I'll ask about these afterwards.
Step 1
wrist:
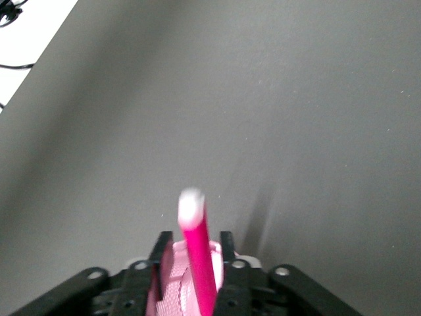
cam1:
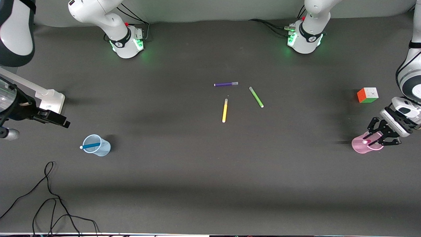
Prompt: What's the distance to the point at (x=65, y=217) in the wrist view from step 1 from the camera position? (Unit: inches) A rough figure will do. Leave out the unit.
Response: 12

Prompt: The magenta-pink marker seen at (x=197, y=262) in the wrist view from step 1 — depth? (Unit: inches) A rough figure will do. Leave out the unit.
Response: 5

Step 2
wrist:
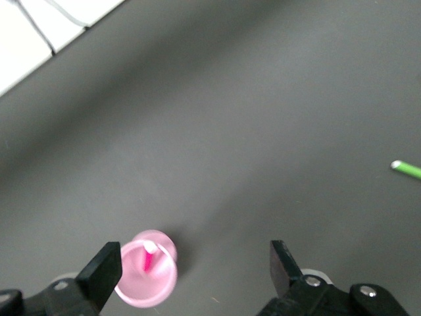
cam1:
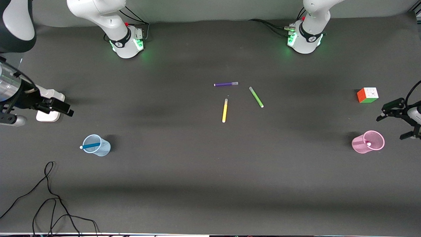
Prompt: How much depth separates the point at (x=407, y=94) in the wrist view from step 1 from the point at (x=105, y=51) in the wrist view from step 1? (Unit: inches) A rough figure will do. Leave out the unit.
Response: 4

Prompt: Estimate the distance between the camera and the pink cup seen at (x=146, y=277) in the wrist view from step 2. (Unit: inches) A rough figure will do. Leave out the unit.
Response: 16

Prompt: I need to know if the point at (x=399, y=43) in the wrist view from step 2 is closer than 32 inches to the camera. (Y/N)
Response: Y

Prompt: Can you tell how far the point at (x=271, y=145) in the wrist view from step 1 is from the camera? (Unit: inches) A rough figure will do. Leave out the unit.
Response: 11

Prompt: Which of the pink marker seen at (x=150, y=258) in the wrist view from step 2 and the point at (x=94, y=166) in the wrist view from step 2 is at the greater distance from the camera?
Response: point at (x=94, y=166) in the wrist view from step 2

